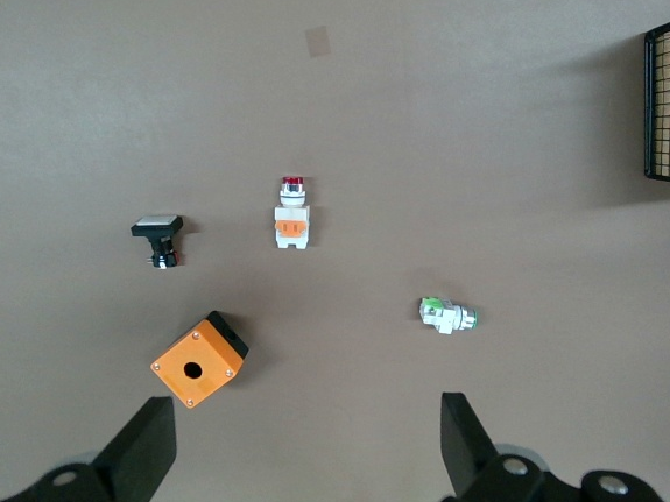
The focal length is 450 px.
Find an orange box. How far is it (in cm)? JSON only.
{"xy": [201, 358], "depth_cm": 51.8}
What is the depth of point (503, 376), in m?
0.573
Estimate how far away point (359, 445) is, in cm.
60.7
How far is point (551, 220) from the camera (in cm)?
52.6
